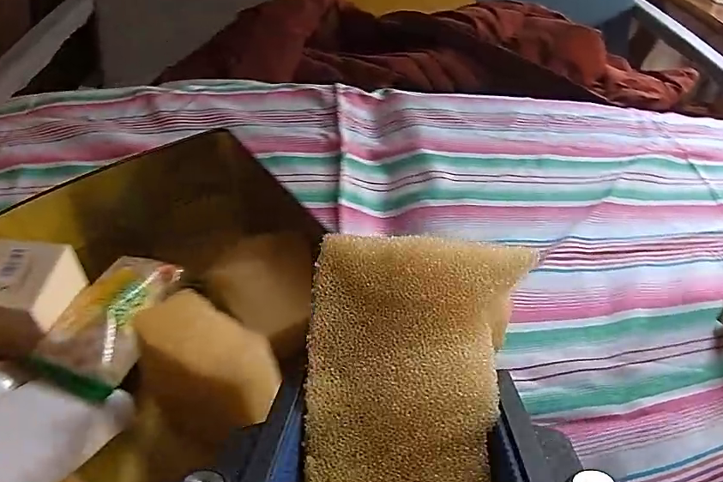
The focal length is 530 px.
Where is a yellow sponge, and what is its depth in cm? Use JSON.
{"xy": [409, 316], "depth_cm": 11.7}
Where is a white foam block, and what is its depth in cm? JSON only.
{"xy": [4, 454], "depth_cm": 16.2}
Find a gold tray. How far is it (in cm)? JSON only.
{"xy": [176, 203], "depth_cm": 34.6}
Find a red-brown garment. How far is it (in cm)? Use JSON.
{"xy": [515, 48], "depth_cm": 62.0}
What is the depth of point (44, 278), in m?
0.232
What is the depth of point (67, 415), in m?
0.196
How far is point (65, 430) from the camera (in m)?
0.187
